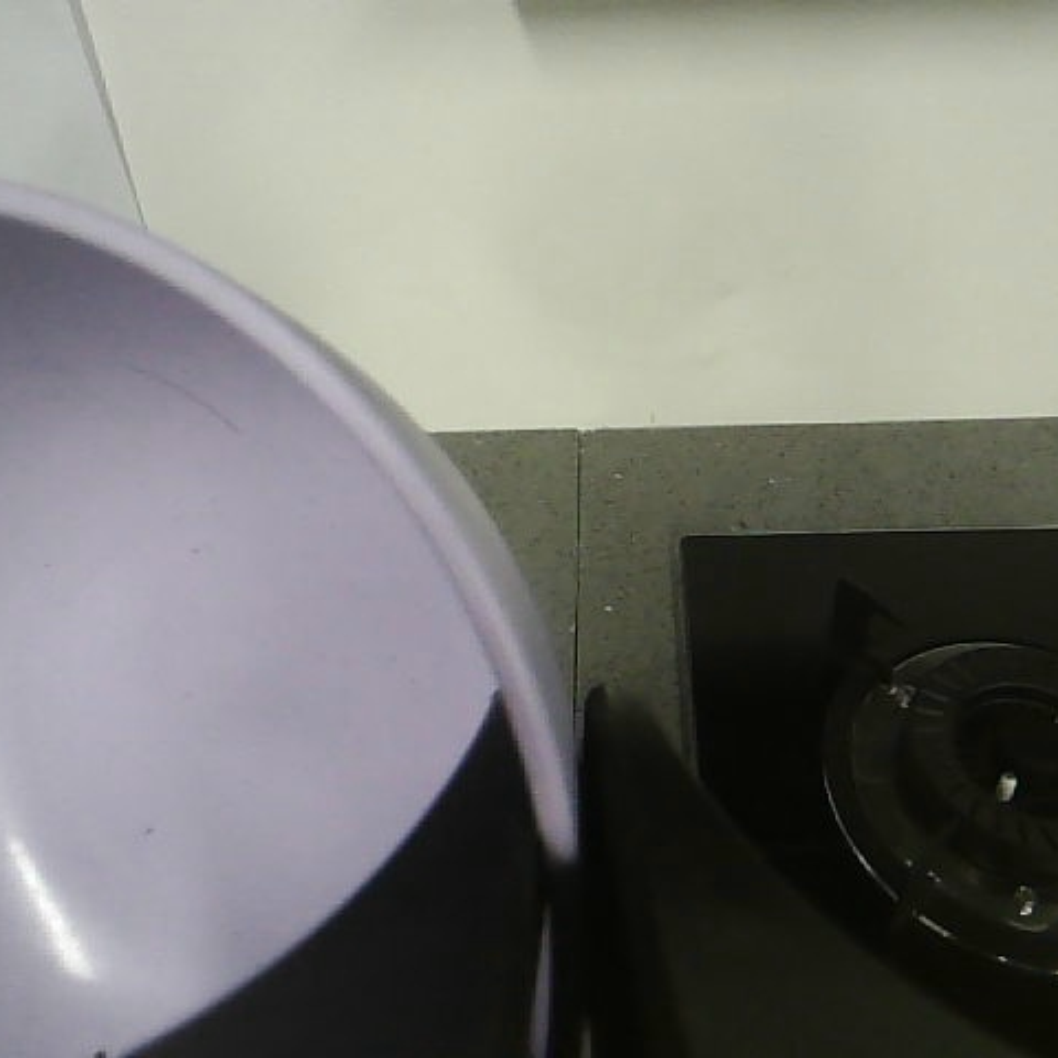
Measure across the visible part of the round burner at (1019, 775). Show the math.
True size ≈ 14.4 cm
Edge pixels: (1019, 644), (1019, 964)
Size in pixels = 964 - 644 = 320 px
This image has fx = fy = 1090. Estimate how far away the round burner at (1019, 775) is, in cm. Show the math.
Depth = focal length * true size / size in pixels = 1090 * 14.4 / 320 = 49.0 cm
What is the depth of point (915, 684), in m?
0.514
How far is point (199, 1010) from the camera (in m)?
0.153
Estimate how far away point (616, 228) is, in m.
0.615
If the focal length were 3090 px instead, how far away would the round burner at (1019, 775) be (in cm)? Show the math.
Depth = focal length * true size / size in pixels = 3090 * 14.4 / 320 = 139.1 cm
